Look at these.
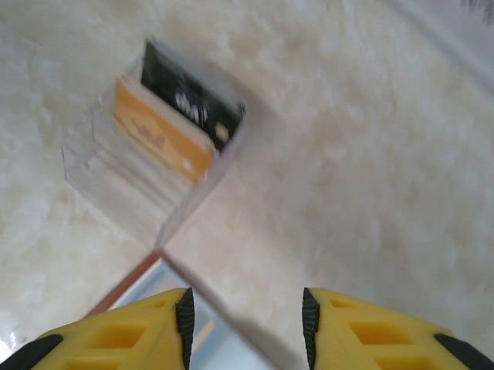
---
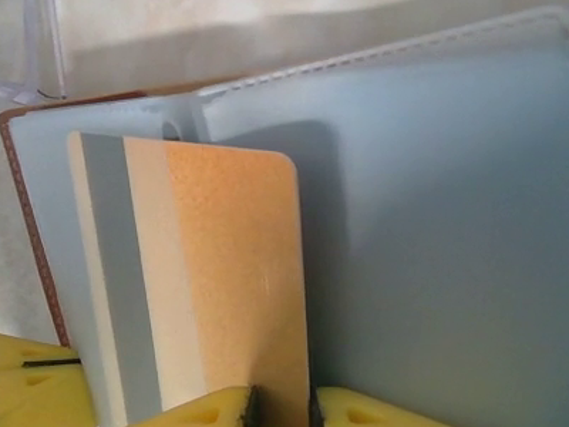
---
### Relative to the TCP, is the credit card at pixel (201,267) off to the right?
No.

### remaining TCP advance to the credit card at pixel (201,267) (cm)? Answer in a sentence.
Ignoring sideways offset, the credit card at pixel (201,267) is ahead of the fingertips along the gripper's axis by 1.1 centimeters.

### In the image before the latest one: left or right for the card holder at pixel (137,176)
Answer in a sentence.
With respect to the fingers, the card holder at pixel (137,176) is located on the left.

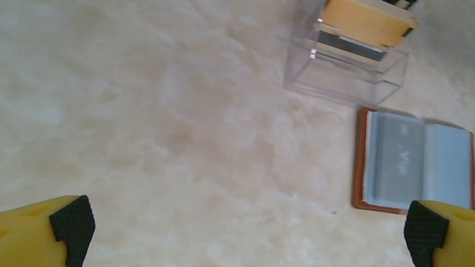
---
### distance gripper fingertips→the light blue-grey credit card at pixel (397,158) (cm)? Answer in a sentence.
Distance from the claw tips to the light blue-grey credit card at pixel (397,158) is estimated at 28.6 centimeters.

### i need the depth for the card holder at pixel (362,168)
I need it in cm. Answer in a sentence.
The camera sees the card holder at pixel (362,168) at a depth of 32.3 centimeters.

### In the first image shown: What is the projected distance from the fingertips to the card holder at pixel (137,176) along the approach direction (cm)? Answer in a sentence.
Looking down the gripper's axis, the fingertips are behind the card holder at pixel (137,176) by 18.0 centimeters.

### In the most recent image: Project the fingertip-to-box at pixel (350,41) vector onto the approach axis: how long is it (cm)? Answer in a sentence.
Moving straight along its axis, the tool tip reaches the level of the box at pixel (350,41) after 23.4 centimeters.

